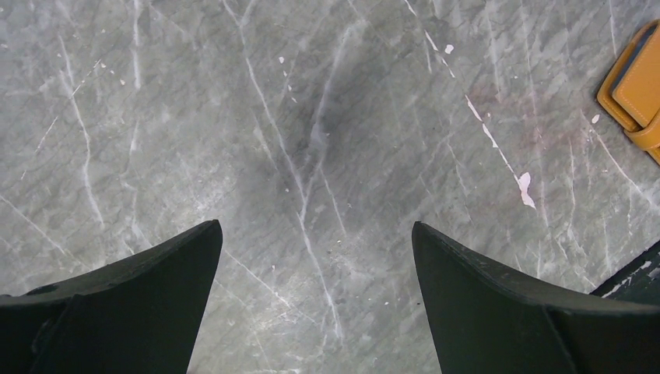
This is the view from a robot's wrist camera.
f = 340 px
Going 3 inches along the direction the fingers point: short of the card holder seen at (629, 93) still?
Answer: yes
Is the card holder sitting left or right of the fingertips?
Answer: right
